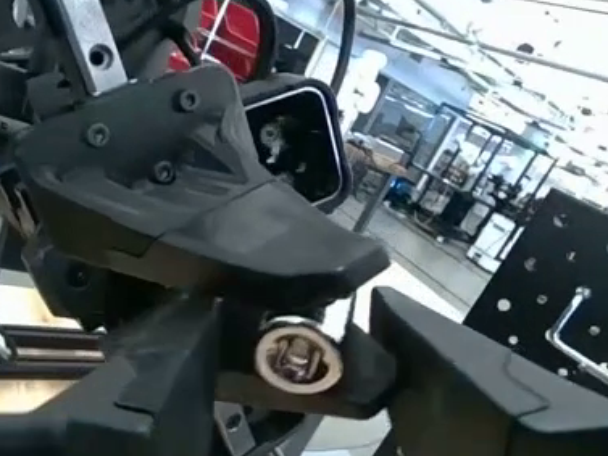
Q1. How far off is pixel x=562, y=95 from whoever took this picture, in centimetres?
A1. Around 482.4 centimetres.

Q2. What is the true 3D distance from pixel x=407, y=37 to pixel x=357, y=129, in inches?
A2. Roughly 79.7 inches.

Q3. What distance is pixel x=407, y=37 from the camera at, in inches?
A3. I'd say 203.4 inches.

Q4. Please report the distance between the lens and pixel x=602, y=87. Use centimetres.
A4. Its depth is about 463.8 centimetres.

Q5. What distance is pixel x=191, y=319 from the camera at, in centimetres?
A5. I'd say 8.6 centimetres.

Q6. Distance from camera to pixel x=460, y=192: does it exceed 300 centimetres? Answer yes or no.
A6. Yes

